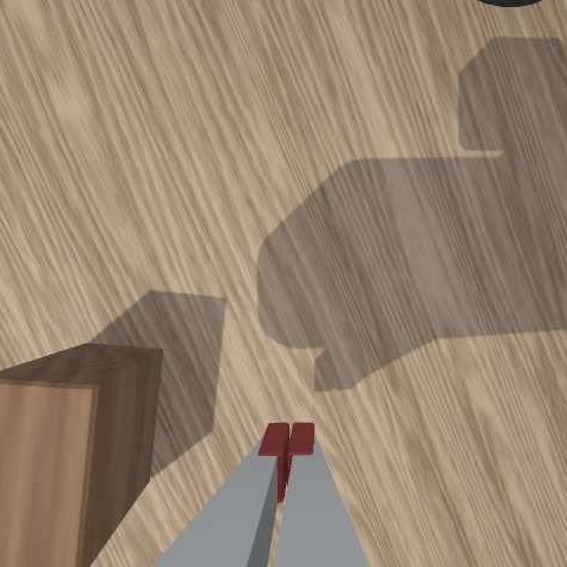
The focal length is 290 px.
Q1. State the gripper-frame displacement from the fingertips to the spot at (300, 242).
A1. 0.00 meters to the right, then 0.07 meters up, then 0.03 meters forward.

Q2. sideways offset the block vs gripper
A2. 0.06 meters to the left.

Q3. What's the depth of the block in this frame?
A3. 0.08 meters.

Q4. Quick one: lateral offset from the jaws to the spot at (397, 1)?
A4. 0.04 meters to the right.

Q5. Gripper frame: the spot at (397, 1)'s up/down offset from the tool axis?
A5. 0.18 meters up.

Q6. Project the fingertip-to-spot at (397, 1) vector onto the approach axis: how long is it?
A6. 0.03 meters.

